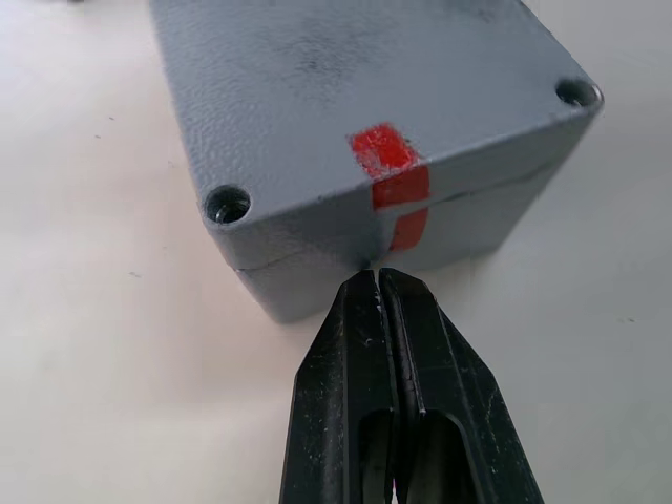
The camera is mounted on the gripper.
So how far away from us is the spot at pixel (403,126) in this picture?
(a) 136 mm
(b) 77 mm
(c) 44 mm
b
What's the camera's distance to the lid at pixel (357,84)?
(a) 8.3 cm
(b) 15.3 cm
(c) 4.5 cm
a
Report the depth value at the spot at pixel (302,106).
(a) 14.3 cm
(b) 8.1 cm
b
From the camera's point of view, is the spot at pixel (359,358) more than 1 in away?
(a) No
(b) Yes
b
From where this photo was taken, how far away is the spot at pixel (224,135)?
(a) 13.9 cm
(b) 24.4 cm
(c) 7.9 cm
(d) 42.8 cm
c
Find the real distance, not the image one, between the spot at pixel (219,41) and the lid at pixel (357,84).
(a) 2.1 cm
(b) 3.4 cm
b
